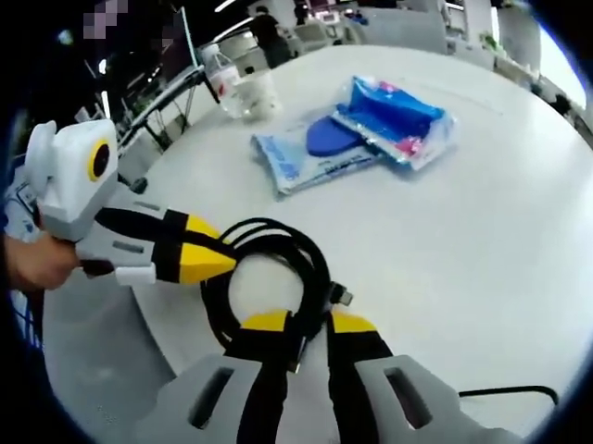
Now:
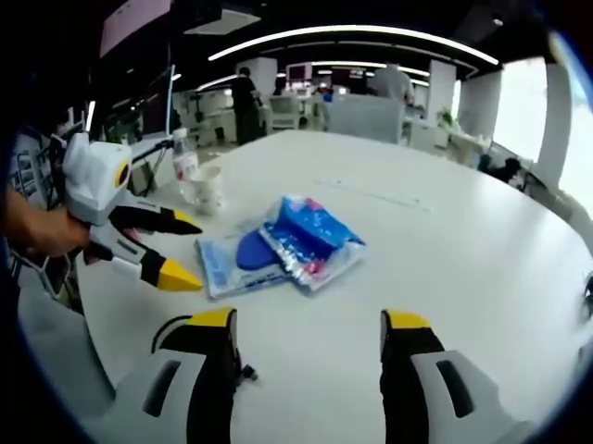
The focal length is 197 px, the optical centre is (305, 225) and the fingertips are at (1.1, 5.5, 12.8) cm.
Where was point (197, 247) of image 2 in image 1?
[255, 143]
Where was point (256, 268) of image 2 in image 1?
[335, 153]
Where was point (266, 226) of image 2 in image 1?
[339, 108]
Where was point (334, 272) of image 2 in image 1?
[435, 151]
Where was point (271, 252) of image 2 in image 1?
[351, 134]
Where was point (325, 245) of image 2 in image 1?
[420, 118]
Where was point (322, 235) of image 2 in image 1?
[414, 106]
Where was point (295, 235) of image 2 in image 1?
[376, 116]
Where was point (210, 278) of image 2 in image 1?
[277, 171]
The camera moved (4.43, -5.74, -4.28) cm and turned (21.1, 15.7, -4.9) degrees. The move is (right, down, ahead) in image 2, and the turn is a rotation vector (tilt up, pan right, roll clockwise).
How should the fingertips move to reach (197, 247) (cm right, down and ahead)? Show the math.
In image 1: (255, 143)
Lens distortion: too large to triangulate
Estimated depth ≈ 26.1 cm
Right of the camera ≈ -16.0 cm
Down from the camera ≈ 3.2 cm
Offset = (right, down, depth) - fingertips = (-16.0, 3.2, 26.1) - (1.1, 5.5, 12.8) = (-17.1, -2.3, 13.3) cm
Between the fingers? no
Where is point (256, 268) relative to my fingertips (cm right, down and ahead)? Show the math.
In image 1: (335, 153)
Lens distortion: too large to triangulate
Estimated depth ≈ 25.5 cm
Right of the camera ≈ -6.6 cm
Down from the camera ≈ 5.8 cm
Offset = (right, down, depth) - fingertips = (-6.6, 5.8, 25.5) - (1.1, 5.5, 12.8) = (-7.7, 0.3, 12.7) cm
Between the fingers? no
